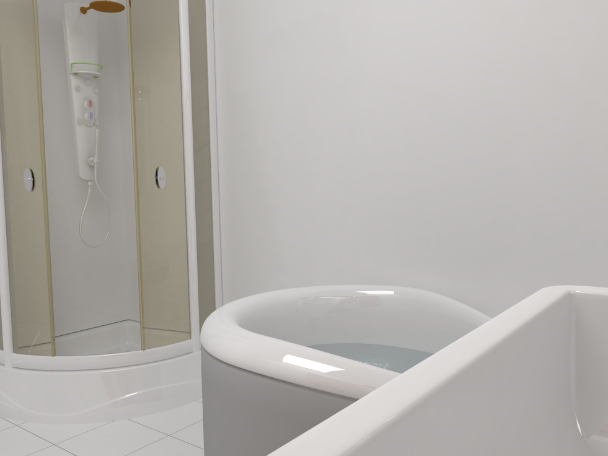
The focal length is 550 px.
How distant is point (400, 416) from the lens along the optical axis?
0.34m

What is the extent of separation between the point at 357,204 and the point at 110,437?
1476 mm

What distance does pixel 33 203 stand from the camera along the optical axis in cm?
251

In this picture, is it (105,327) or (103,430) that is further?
(105,327)

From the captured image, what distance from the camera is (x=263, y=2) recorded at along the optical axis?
2675 mm

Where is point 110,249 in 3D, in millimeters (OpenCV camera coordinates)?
(-1198, 132, 3404)

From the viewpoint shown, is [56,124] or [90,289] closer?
[56,124]

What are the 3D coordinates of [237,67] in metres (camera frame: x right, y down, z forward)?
(-0.34, -0.82, 2.81)

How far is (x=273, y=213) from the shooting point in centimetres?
273

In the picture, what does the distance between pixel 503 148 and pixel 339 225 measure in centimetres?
80

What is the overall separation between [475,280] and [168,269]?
1.43m

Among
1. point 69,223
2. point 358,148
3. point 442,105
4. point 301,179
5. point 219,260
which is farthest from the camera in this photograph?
point 69,223

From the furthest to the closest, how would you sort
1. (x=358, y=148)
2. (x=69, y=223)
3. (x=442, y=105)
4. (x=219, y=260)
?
(x=69, y=223) > (x=219, y=260) > (x=358, y=148) > (x=442, y=105)

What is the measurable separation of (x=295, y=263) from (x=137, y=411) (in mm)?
1017

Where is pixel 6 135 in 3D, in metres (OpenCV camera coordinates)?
(-1.36, -0.42, 2.52)

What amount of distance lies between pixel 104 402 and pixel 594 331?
236 cm

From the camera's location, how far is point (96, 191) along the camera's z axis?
3.32 m

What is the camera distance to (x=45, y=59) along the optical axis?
3.05m

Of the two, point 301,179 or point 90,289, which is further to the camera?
point 90,289

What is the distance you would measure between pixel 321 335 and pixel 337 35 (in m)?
1.31

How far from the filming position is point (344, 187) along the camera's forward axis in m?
2.47

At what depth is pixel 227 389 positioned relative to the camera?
1525mm

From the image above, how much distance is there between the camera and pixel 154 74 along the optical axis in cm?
258
